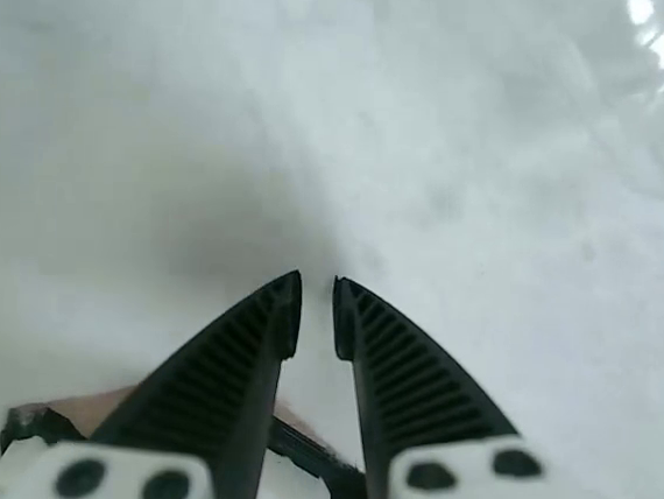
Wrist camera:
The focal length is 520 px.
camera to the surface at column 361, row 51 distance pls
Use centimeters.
That's 12.2 centimeters.

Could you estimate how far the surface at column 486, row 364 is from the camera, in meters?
Around 0.155 meters.

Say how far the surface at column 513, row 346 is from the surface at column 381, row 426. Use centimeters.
Estimated: 7.6 centimeters.

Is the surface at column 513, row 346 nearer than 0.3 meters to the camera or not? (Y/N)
Y

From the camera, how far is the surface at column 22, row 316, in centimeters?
Approximately 15.9 centimeters.

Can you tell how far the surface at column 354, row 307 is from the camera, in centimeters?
Estimated at 12.1 centimeters.

